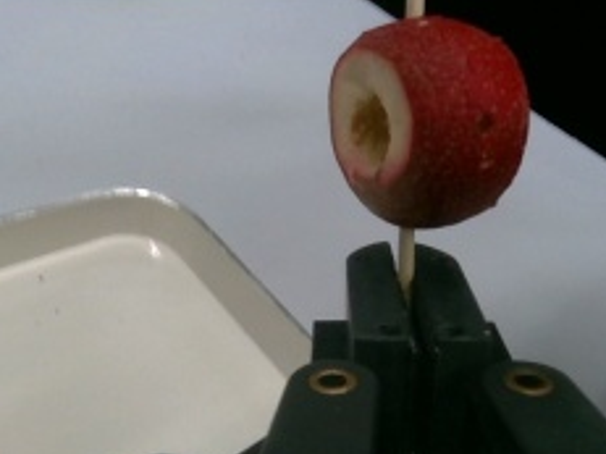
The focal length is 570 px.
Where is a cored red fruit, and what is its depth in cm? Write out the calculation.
Position in the image: (431, 124)
Edge pixels: (428, 17), (428, 227)
Size in the image = 227 - 17 = 210 px
Real size ~ 2.9 cm
Depth = focal length * real size / size in the image = 570 * 2.9 / 210 = 7.9 cm
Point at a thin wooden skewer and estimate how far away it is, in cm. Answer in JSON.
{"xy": [407, 258], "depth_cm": 9.1}
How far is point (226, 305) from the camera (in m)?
0.219
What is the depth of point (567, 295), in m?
0.291
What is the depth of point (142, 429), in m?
0.176
